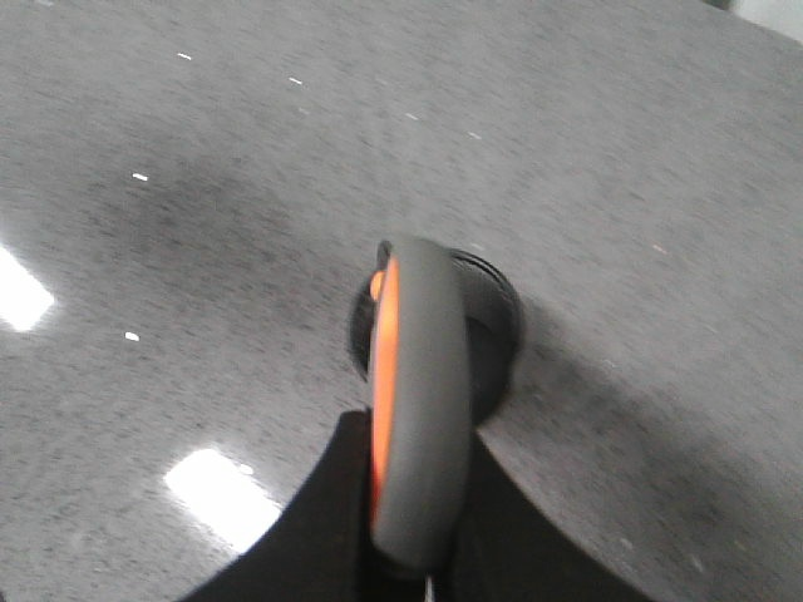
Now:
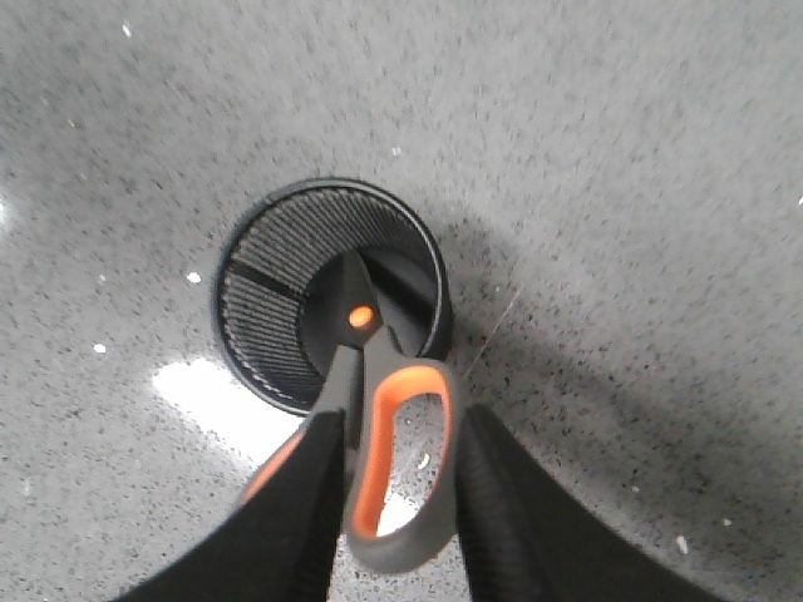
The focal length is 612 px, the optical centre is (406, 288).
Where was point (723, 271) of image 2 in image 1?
[730, 347]
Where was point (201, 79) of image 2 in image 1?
[327, 178]
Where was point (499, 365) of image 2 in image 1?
[548, 409]
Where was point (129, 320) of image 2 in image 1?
[254, 351]
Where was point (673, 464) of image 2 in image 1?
[690, 498]
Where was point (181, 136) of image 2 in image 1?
[308, 217]
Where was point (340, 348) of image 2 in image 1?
moved
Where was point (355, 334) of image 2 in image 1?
moved
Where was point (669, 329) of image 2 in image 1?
[687, 389]
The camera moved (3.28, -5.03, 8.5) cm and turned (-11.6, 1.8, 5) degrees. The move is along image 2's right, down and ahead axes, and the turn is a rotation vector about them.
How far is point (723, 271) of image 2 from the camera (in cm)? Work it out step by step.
In image 1: (730, 347)
Lens distortion: small
With the camera's turn undone = (730, 347) rotated by (11.6, -1.8, -5) degrees = (706, 195)
Parallax in y = 195 − 271 = -76 px
Pixels from centre = 195 − 288 = -93 px
Depth = (focal length × move down − pixels from centre × move ahead) / parallax = (612 × (-5.03) − (-93) × 8.5) / (-76) = (-3078.36 − (-790.5)) / (-76) = -2287.86 / (-76) = 30.1 cm
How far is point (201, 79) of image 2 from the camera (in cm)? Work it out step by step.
In image 1: (327, 178)
Lens distortion: small
With the camera's turn undone = (327, 178) rotated by (11.6, -1.8, -5) degrees = (287, 51)
Parallax in x = 287 − 201 = 86 px
Pixels from centre = 287 − 406 = -119 px
Depth = (focal length × move right − pixels from centre × move ahead) / parallax = (612 × 3.28 − (-119) × 8.5) / 86 = (2007.36 − (-1011.5)) / 86 = 3018.86 / 86 = 35.1 cm
